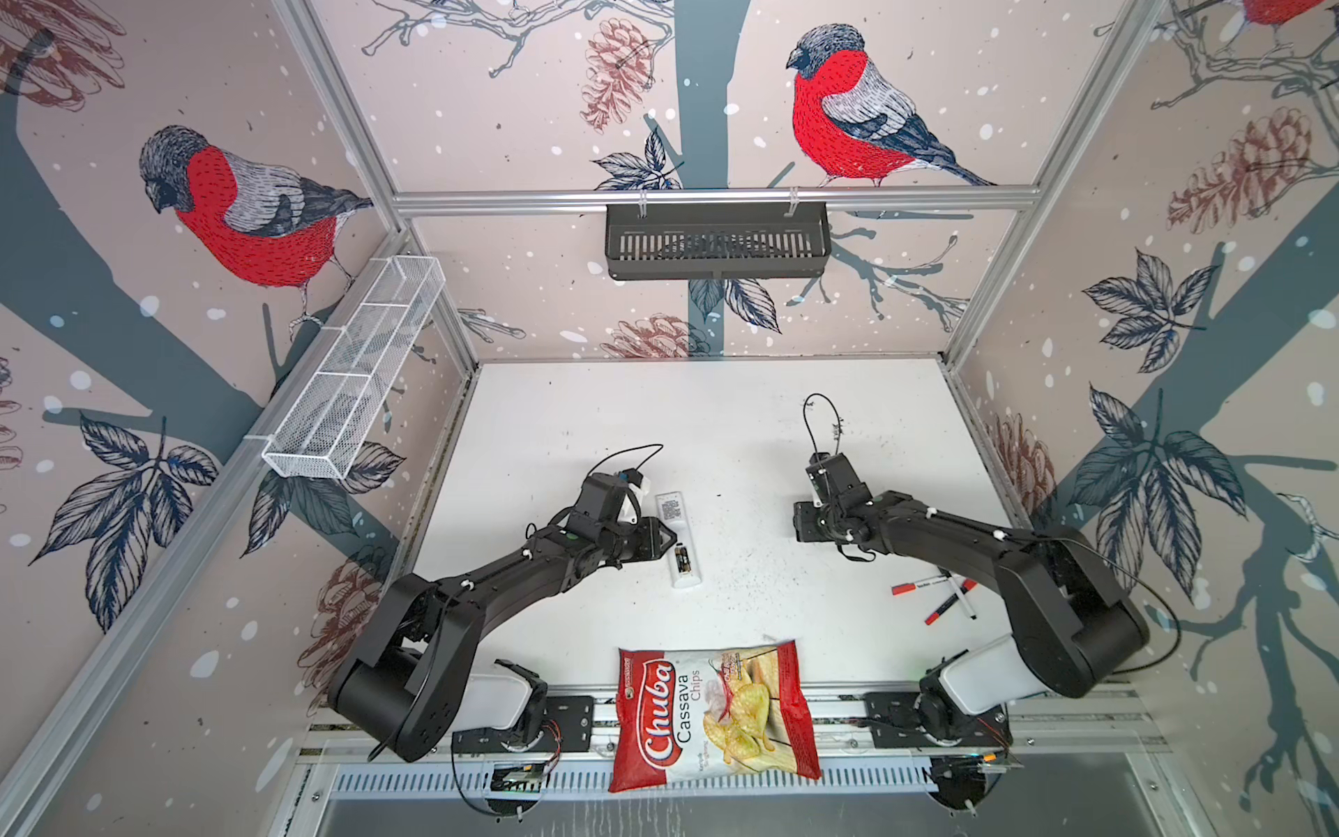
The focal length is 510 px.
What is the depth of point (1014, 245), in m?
1.013
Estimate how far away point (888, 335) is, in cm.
123.0
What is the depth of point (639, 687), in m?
0.747
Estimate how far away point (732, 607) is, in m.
0.862
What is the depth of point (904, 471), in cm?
104.0
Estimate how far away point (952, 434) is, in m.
1.100
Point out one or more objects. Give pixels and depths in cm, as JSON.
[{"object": "white mesh wire basket", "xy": [316, 437], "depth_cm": 71.9}, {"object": "black hanging wire basket", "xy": [724, 240], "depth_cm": 109.3}, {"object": "red Chuba cassava chips bag", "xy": [685, 716], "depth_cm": 71.1}]
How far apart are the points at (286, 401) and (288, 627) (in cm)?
33.1
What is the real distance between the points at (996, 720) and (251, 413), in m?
1.127
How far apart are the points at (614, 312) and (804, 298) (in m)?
0.447
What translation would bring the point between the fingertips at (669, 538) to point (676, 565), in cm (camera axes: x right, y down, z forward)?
1.2, 4.7, 0.3
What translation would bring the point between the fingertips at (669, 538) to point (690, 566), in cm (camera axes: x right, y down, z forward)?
3.7, 5.0, 0.4
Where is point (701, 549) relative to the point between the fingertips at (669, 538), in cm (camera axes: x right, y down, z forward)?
5.9, 3.2, 4.3
